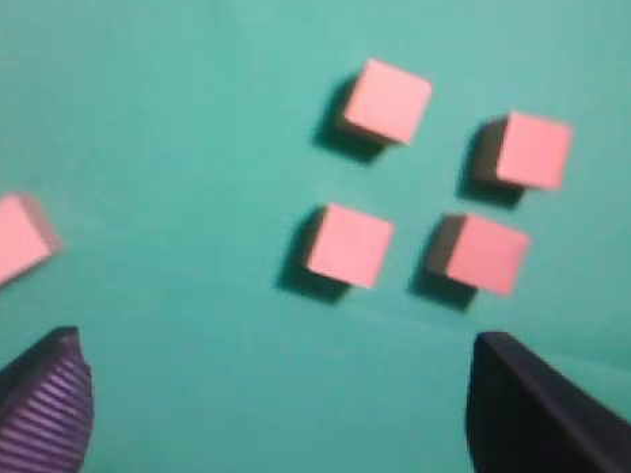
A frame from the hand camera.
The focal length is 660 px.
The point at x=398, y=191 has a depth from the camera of 32.0cm.
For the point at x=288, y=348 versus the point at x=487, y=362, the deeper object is the point at x=288, y=348.
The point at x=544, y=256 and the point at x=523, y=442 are 24.9cm apart.
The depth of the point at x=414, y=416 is 32.5cm.
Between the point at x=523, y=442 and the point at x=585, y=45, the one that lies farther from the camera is the point at x=585, y=45.
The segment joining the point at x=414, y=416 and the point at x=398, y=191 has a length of 10.6cm.
